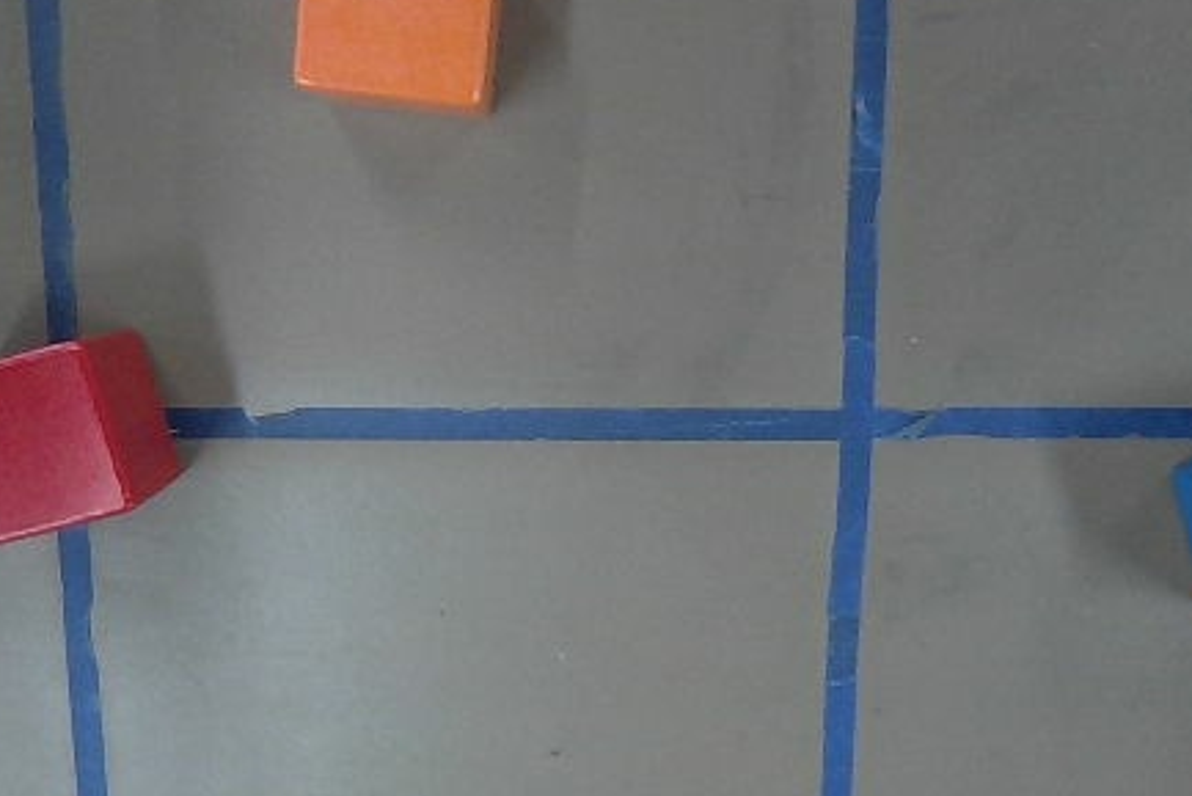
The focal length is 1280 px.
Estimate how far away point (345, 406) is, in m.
0.398
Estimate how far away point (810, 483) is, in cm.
40.1
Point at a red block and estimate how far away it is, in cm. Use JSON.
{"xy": [53, 439], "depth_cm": 35.0}
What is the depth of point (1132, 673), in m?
0.412
